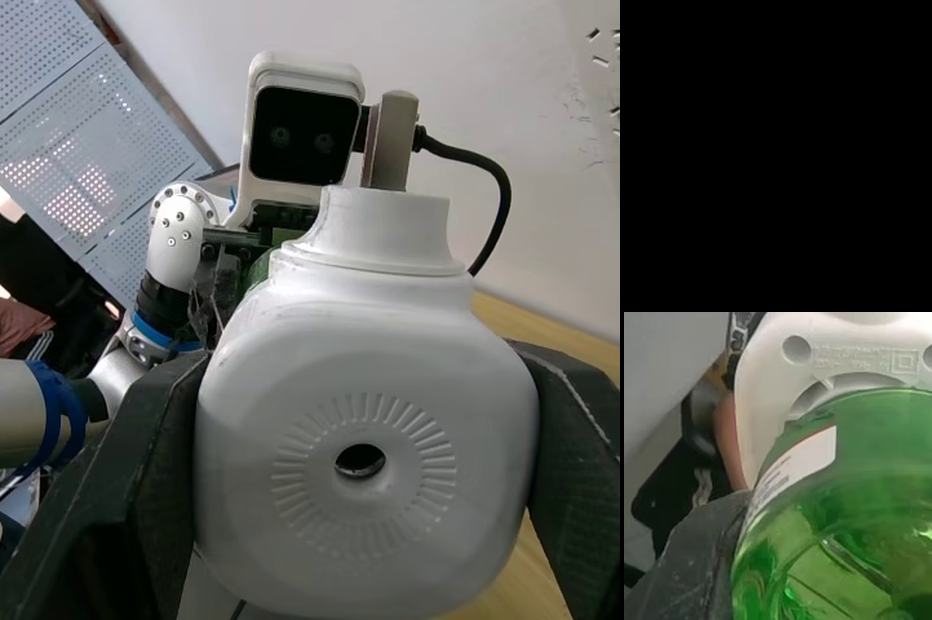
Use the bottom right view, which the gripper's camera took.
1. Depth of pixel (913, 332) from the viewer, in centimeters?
about 10.4 centimeters
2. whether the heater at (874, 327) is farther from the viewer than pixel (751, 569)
yes
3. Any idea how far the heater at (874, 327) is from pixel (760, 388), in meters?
about 0.024 meters
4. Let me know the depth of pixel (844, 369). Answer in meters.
about 0.109 meters
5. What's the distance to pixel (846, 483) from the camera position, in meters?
about 0.071 meters
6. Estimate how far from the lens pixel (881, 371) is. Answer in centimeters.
about 10.8 centimeters
